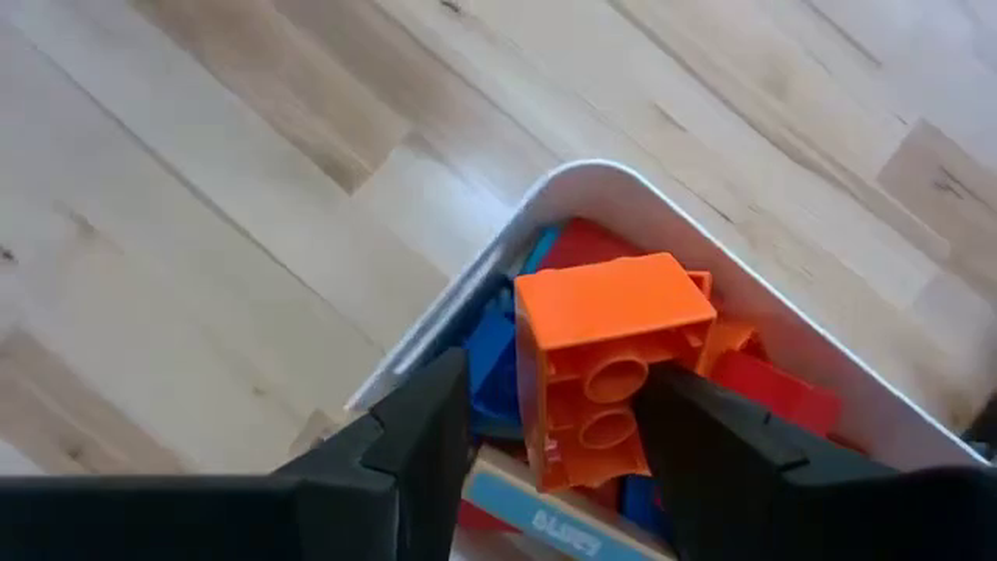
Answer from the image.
Q1. Does a leftward nudge carry the red block at <801, 402> away from the centre or toward the centre of the image?
A1. Toward the centre

Q2. If a scanner bar swept this photo starting at its right side, which would it pass over later, the orange block at <614, 317> or the red block at <801, 402>?
A2. The orange block

Q3. If the camera's view of one object were obstructed by the other after lining them up, which would be doing the obstructing, the orange block at <614, 317> or the red block at <801, 402>?
A3. The orange block

